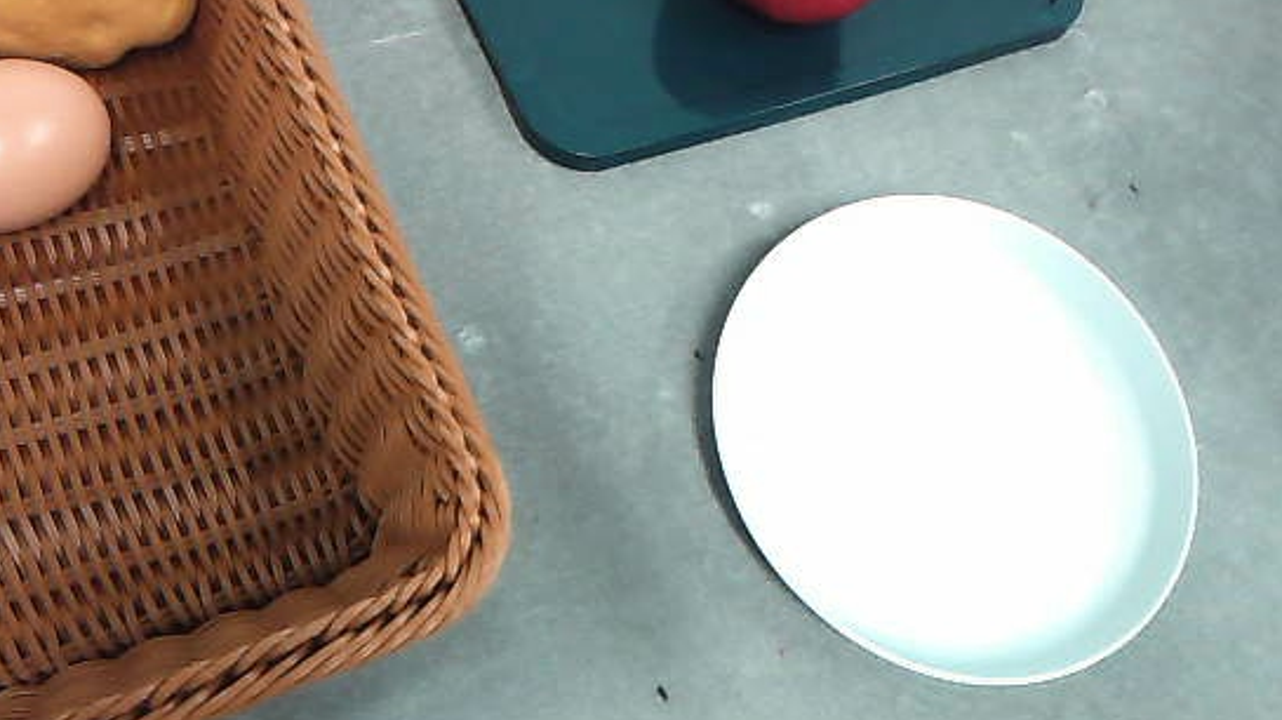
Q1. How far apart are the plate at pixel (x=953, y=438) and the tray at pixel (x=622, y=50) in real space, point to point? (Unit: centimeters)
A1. 19.7

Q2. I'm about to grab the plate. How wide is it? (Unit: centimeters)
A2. 18.7

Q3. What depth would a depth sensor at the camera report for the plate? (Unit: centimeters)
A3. 39.5

